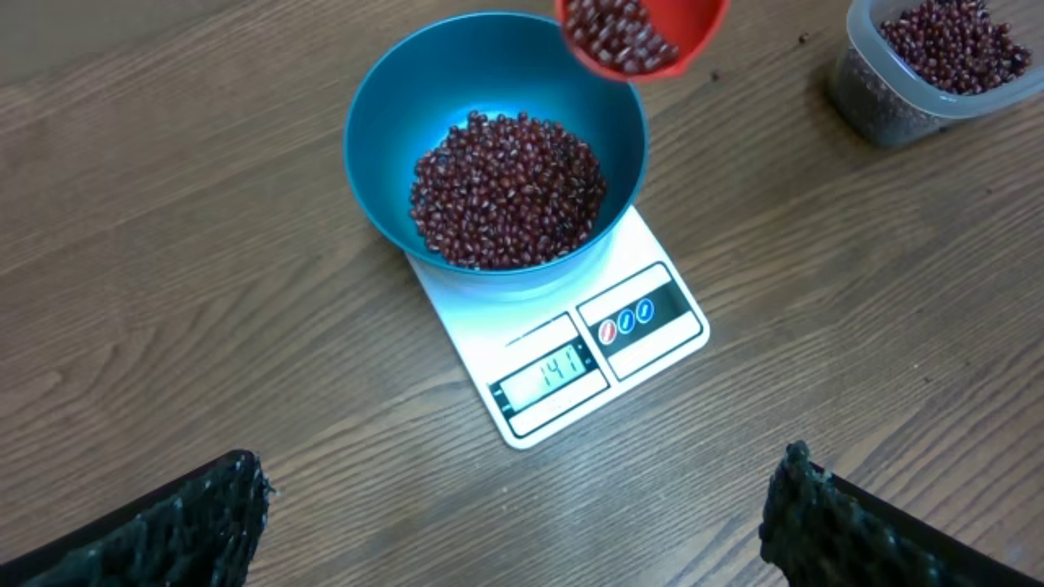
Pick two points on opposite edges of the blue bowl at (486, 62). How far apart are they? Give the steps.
Real size ≈ 16.6 cm
Opposite edges: (382, 58), (602, 237)
Size in pixels = √((602 - 382)² + (237 - 58)²) = 284 px
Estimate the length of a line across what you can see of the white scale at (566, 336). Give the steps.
Real size ≈ 15.1 cm
Opposite edges: (462, 356), (661, 248)
Size in pixels = √((661 - 462)² + (356 - 248)²) = 226 px
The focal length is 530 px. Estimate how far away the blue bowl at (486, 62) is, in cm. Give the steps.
Distance = focal length · real size / size in pixels = 530 · 16.6 / 284 = 31.0 cm
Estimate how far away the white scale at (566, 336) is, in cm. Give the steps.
Distance = focal length · real size / size in pixels = 530 · 15.1 / 226 = 35.4 cm
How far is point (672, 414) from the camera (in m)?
0.345
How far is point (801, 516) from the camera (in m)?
0.085
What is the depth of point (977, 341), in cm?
36.2
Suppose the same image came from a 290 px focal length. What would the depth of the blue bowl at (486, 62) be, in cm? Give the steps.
Distance = focal length · real size / size in pixels = 290 · 16.6 / 284 = 17.0 cm
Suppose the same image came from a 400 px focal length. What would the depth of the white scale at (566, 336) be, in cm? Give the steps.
Distance = focal length · real size / size in pixels = 400 · 15.1 / 226 = 26.7 cm
